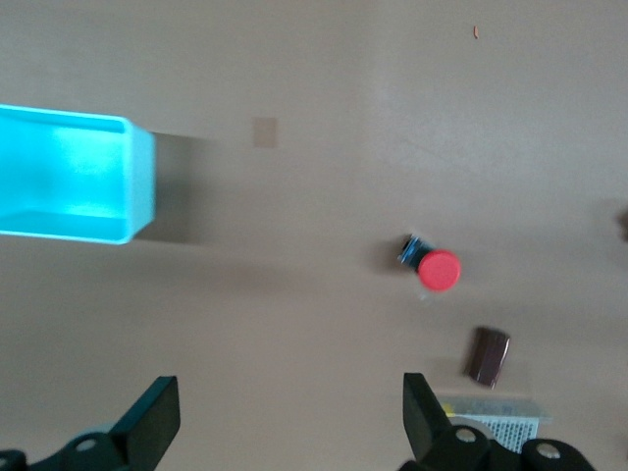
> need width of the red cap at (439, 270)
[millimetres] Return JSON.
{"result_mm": 39}
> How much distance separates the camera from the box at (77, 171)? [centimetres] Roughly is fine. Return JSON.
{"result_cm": 38}
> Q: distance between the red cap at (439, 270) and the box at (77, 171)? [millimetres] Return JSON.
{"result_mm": 370}
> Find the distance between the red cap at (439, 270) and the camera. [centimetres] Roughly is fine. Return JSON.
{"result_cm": 34}
